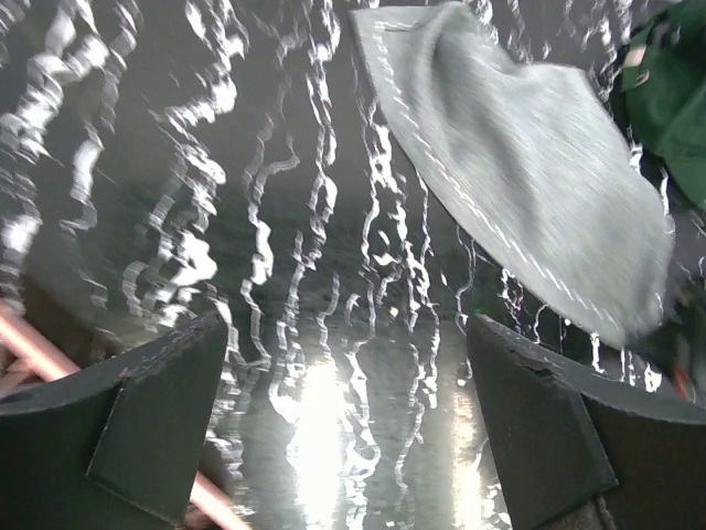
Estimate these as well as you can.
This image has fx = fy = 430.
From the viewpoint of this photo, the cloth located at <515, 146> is 0.433 meters away.
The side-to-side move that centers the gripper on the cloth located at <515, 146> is 0.163 meters to the right.
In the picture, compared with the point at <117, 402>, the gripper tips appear higher.
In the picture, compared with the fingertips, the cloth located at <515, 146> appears higher.
